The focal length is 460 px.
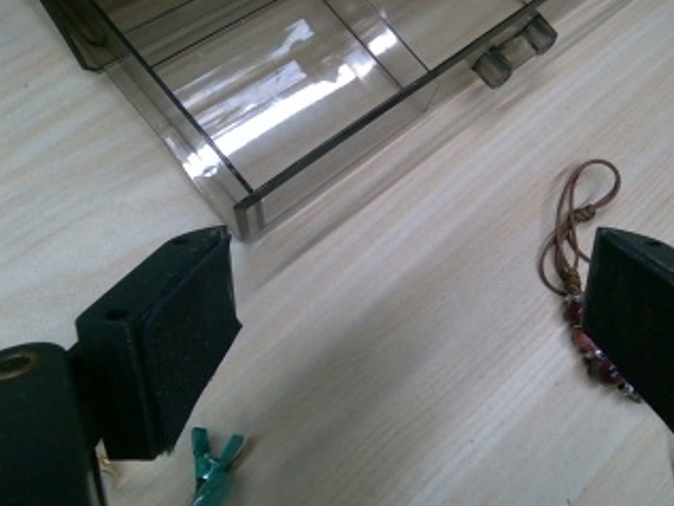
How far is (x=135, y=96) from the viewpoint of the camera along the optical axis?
0.157 m

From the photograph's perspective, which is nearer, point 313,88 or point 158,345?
point 158,345

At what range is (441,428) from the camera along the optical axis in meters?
0.135

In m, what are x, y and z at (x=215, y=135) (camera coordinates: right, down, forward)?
(-0.040, -0.039, 0.156)

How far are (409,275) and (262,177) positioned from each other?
57mm

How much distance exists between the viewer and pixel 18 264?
13.9 cm

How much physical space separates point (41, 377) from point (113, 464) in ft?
0.248

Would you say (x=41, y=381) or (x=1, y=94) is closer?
(x=41, y=381)

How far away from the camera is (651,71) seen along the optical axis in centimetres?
18.0

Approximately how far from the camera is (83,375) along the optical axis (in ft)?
0.220

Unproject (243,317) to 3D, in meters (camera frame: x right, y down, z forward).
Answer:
(-0.027, 0.019, 0.140)

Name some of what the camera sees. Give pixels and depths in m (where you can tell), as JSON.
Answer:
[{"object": "necklace", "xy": [573, 226]}, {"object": "small green clip", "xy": [213, 466], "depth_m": 0.121}]

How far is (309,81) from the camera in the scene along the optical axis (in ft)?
0.541

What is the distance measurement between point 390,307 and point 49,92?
0.129 metres

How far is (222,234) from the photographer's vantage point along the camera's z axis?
93 millimetres

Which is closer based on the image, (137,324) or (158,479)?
(137,324)

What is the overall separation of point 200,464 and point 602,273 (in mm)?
106

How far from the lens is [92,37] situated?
0.474 feet
